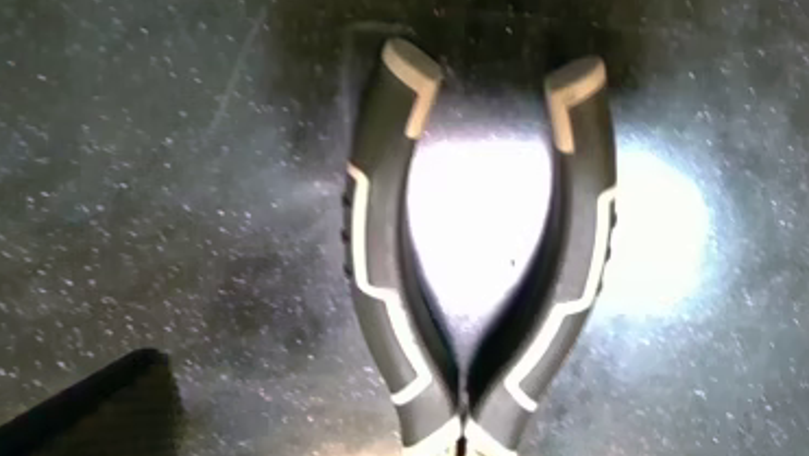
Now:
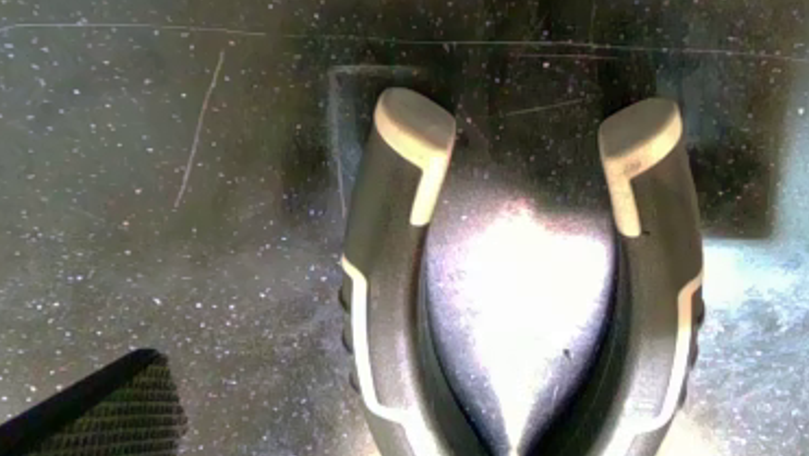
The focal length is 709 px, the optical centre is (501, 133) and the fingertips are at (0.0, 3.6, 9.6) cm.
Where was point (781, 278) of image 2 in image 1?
[677, 204]
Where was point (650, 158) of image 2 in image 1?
[583, 92]
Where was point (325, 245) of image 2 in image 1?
[330, 165]
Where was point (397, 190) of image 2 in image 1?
[398, 109]
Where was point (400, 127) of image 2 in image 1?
[403, 60]
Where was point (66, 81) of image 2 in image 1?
[137, 22]
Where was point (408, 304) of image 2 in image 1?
[398, 202]
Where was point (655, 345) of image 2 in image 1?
[580, 240]
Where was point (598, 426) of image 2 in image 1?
[536, 310]
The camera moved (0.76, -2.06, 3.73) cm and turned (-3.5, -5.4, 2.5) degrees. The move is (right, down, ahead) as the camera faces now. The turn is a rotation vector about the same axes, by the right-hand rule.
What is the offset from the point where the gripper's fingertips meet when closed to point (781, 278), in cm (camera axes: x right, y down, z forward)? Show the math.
In image 1: (677, 204)
Lens distortion: small
With the camera's turn undone = (677, 204) rotated by (3.5, 5.4, -2.5) degrees = (751, 152)
Disparity in y = 152 − 278 = -126 px
Pixels from centre = 152 − 133 = 19 px
Depth = (focal length × move down − pixels from centre × move ahead) / disparity = (709 × (-2.06) − 19 × 3.73) / (-126) = (-1460.54 − 70.87) / (-126) = -1531.41 / (-126) = 12.2 cm
Right of the camera = (x − centre x) × depth / focal length = (781 − 501) × 12.2 / 709 = 4.8 cm
Down from the camera = (y − centre y) × depth / focal length = (278 − 133) × 12.2 / 709 = 2.5 cm
Offset = (right, down, depth) − fingertips = (4.8, 2.5, 12.2) − (0.0, 3.6, 9.6) = (4.8, -1.1, 2.6) cm
Between the fingers? no
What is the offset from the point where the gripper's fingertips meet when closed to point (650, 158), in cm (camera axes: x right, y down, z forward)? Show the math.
In image 1: (583, 92)
Lens distortion: small
With the camera's turn undone = (583, 92) rotated by (3.5, 5.4, -2.5) degrees = (649, 42)
Disparity in y = 42 − 158 = -116 px
Pixels from centre = 42 − 133 = -91 px
Depth = (focal length × move down − pixels from centre × move ahead) / disparity = (709 × (-2.06) − (-91) × 3.73) / (-116) = (-1460.54 − (-339.43)) / (-116) = -1121.11 / (-116) = 9.7 cm
Right of the camera = (x − centre x) × depth / focal length = (650 − 501) × 9.7 / 709 = 2.0 cm
Down from the camera = (y − centre y) × depth / focal length = (158 − 133) × 9.7 / 709 = 0.3 cm
Offset = (right, down, depth) − fingertips = (2.0, 0.3, 9.7) − (0.0, 3.6, 9.6) = (2.0, -3.3, 0.1) cm
Between the fingers? no
